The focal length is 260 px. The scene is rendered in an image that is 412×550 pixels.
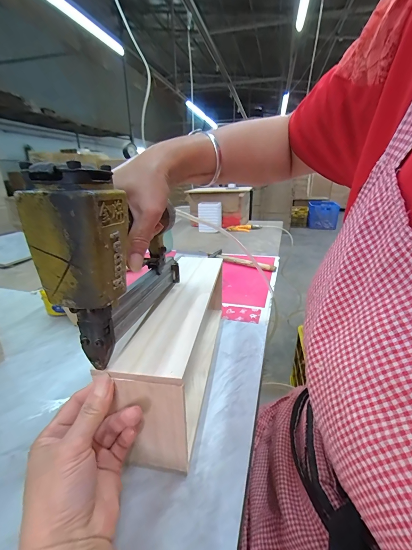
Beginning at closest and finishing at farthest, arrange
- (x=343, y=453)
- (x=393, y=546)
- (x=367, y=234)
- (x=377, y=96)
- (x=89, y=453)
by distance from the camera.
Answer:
(x=393, y=546)
(x=343, y=453)
(x=367, y=234)
(x=89, y=453)
(x=377, y=96)

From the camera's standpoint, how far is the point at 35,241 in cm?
18.1

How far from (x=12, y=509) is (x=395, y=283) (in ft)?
1.237

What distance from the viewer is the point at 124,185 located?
0.244 metres

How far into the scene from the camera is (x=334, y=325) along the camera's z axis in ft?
0.603

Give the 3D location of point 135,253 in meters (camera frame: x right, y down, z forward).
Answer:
(-0.067, -0.021, 0.248)

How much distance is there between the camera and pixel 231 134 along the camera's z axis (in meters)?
0.331

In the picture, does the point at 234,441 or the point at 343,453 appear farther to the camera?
the point at 234,441

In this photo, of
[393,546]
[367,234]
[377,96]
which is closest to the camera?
[393,546]

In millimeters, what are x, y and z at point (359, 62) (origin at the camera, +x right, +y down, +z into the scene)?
(136, -189, 231)

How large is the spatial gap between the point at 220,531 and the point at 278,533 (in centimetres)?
7.4

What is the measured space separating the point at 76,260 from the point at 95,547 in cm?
19.3

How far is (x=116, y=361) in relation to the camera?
0.250m

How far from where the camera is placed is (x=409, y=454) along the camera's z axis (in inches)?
4.26

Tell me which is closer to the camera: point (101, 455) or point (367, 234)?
point (367, 234)

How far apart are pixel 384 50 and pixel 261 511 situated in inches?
18.11

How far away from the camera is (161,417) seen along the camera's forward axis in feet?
0.808

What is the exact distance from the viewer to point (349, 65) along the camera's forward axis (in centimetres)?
24.3

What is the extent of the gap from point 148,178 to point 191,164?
0.202 feet

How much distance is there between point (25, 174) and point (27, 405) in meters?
0.331

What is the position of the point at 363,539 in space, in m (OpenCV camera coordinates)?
(0.121, 0.203, 0.201)

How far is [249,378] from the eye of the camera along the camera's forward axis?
15.61 inches

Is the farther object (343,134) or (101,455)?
(343,134)
